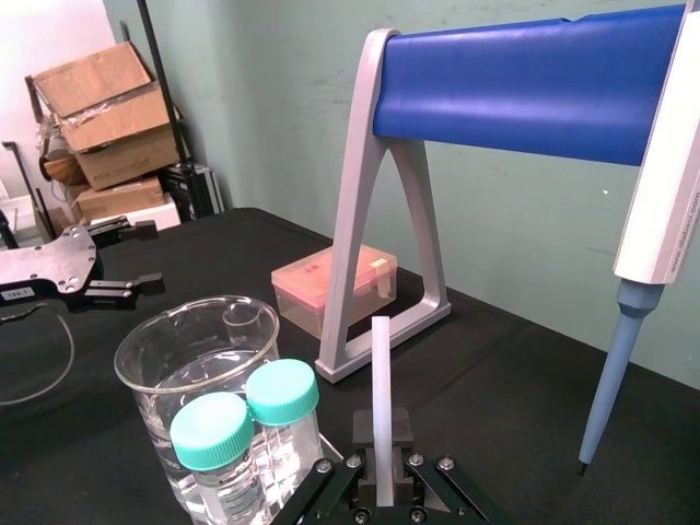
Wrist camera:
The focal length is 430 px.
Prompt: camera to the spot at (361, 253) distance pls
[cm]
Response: 48.7 centimetres

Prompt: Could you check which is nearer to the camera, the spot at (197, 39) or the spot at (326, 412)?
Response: the spot at (326, 412)

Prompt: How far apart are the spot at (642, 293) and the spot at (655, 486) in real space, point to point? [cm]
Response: 17.2 centimetres

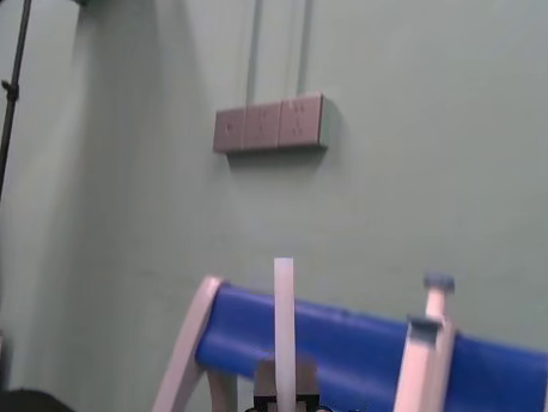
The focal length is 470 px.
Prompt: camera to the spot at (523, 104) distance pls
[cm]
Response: 63.7 centimetres

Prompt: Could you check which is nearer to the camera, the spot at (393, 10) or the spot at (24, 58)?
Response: the spot at (393, 10)

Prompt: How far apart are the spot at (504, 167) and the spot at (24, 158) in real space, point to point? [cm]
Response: 160.7 centimetres

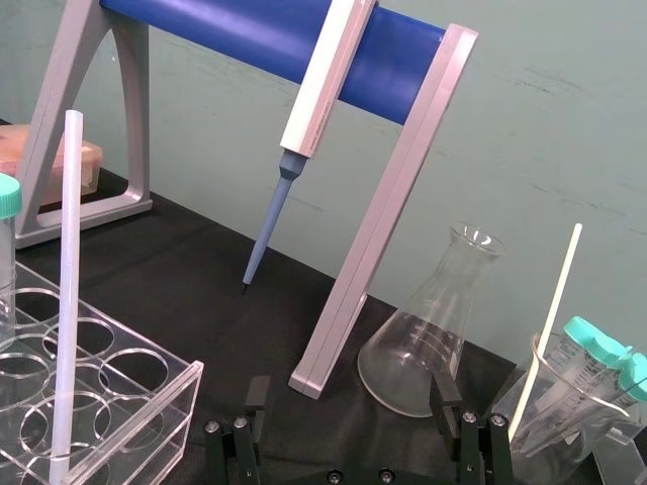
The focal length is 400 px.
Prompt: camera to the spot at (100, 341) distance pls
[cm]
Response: 28.8 centimetres

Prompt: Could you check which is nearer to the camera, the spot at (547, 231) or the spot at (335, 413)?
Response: the spot at (335, 413)

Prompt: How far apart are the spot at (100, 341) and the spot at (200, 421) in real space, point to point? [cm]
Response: 9.9 centimetres

